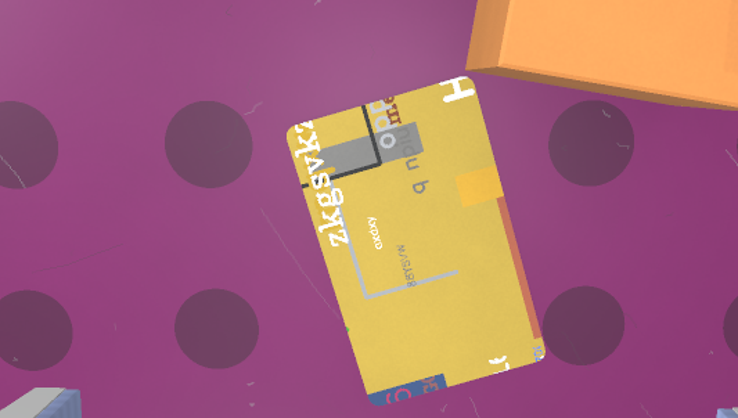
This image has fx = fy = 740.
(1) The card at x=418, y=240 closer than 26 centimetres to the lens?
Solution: yes
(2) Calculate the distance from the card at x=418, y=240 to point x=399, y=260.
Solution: Close to 0.008 metres.
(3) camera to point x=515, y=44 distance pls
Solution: Around 0.145 metres.
